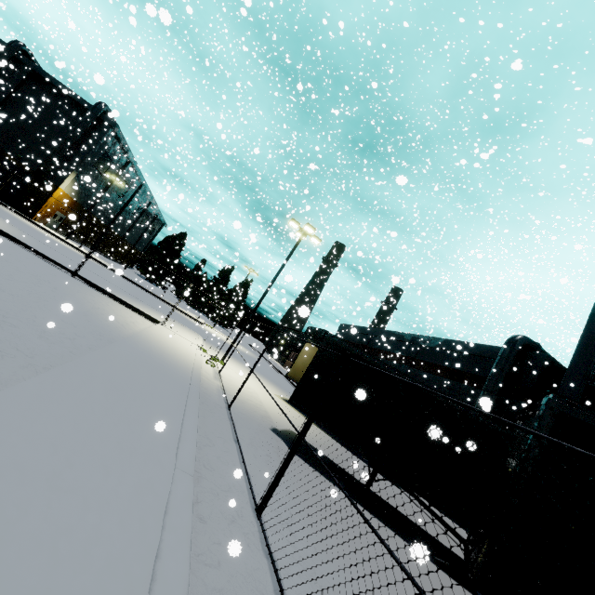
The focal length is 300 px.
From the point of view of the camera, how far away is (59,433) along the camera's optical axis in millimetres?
3768

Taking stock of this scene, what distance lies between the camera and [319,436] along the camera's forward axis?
14.9m

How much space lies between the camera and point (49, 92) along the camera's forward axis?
120ft

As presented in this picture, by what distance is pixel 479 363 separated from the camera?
75.0ft

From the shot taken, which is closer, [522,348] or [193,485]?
[193,485]

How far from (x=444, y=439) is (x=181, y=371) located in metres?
8.21

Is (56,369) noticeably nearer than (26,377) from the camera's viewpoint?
No

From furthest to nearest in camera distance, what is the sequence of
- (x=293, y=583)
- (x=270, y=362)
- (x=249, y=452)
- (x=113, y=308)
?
(x=270, y=362)
(x=113, y=308)
(x=249, y=452)
(x=293, y=583)

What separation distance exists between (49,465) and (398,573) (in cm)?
686

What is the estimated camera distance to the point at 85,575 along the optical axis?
2400 mm

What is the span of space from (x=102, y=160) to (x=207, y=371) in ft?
142

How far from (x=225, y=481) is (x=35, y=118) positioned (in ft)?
164

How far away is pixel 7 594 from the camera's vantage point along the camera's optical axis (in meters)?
2.01

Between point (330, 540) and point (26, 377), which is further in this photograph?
point (330, 540)

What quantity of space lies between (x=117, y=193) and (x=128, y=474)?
5936cm

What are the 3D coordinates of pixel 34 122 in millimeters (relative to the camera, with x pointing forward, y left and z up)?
(35969, 31754, 21188)

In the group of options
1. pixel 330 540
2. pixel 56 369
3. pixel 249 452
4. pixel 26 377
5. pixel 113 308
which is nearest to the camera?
pixel 26 377

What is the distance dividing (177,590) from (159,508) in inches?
41.7

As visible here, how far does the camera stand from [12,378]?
179 inches

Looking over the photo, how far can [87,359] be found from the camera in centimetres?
649

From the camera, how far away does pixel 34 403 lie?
4047 millimetres

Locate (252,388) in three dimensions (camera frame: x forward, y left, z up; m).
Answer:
(16.03, 2.43, -4.88)

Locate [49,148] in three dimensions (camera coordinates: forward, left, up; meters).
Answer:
(36.34, 30.27, 18.23)
